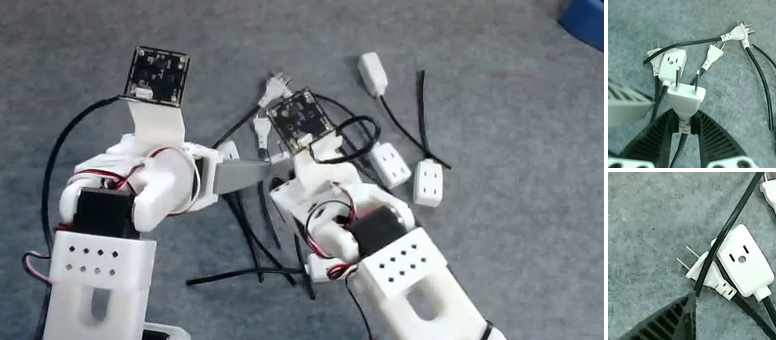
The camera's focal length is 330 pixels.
> Tell me how far into the scene point 741,280 sits, measured from the camera. [centimetres]
23.7
> Report the depth value at point 709,291. [centimetres]
25.7
> Need the closer of point 674,203 and point 729,231 to the camera.
point 729,231
